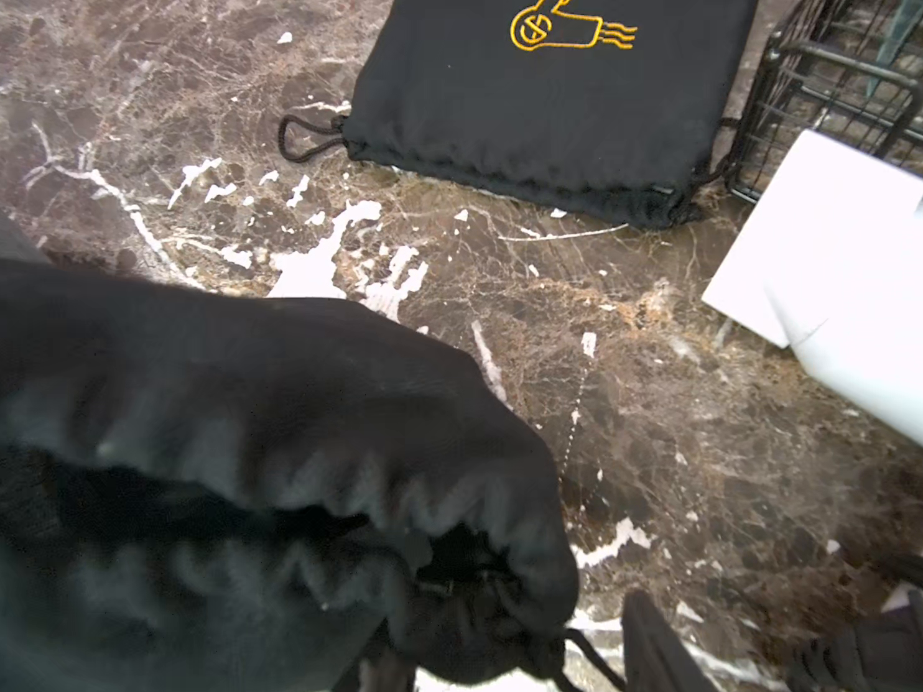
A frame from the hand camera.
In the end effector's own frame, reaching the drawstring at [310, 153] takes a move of 13 cm to the left, 9 cm up and 22 cm forward.
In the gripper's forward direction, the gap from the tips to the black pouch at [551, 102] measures 20 cm.
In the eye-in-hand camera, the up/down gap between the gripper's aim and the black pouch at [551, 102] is 11 cm up.
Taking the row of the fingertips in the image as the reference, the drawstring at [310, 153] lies above it.
